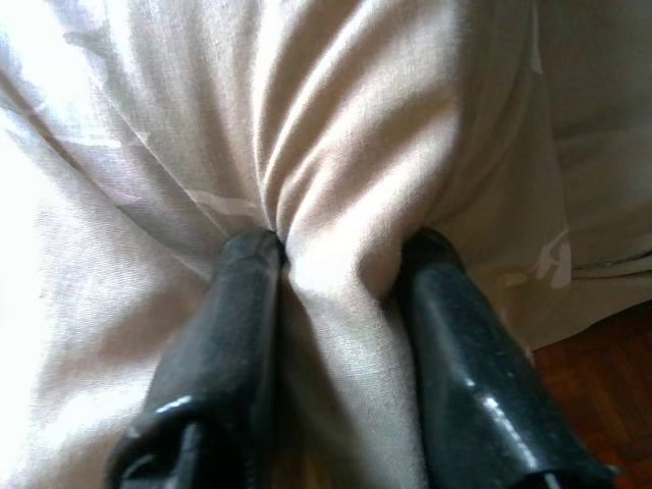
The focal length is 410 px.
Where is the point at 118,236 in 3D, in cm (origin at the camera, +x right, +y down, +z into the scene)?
(-4.2, -0.1, 8.3)

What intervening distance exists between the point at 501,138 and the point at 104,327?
0.307ft

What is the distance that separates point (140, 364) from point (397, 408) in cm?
4.8

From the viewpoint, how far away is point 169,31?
7.6cm

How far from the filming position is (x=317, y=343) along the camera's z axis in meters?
0.072

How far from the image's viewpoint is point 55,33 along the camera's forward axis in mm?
83

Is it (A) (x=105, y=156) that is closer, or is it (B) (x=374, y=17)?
(B) (x=374, y=17)

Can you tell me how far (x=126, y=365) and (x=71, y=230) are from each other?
1.15 inches

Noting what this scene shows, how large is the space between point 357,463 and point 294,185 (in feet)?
0.163

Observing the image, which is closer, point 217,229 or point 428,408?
point 428,408

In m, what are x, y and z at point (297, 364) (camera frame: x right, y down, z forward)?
(-0.005, 0.023, 0.074)

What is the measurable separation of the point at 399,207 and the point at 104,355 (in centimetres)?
6.0

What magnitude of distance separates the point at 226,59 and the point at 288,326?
52 millimetres

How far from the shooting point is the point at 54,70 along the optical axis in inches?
3.35

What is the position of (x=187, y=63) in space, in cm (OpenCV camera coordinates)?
(-2.6, -3.4, 7.8)

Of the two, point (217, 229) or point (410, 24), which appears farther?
point (217, 229)

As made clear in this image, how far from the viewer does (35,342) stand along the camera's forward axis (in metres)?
0.074

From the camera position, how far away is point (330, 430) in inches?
2.75

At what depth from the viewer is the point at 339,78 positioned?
2.75 inches

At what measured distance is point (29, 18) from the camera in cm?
8.4

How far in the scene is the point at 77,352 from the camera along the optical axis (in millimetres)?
74
